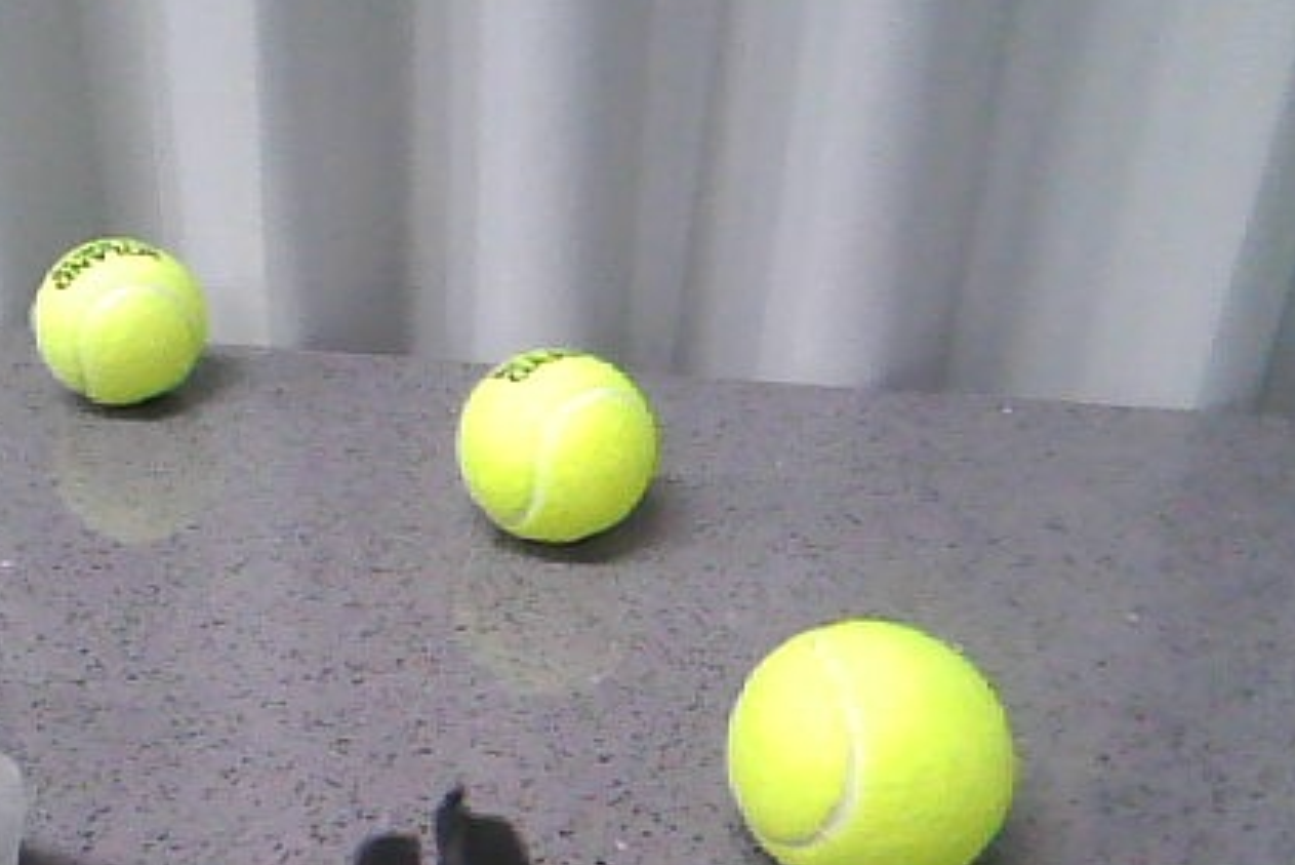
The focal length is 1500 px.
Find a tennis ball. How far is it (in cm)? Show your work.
Position in the image: (868, 731)
Edge pixels: (730, 758), (1013, 758)
Size in pixels = 1013 − 730 = 283 px
True size ≈ 6.5 cm
Distance from the camera = focal length × true size / size in pixels = 1500 × 6.5 / 283 = 34.5 cm
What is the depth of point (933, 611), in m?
0.489
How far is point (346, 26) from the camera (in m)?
0.626
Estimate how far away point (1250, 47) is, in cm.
55.6
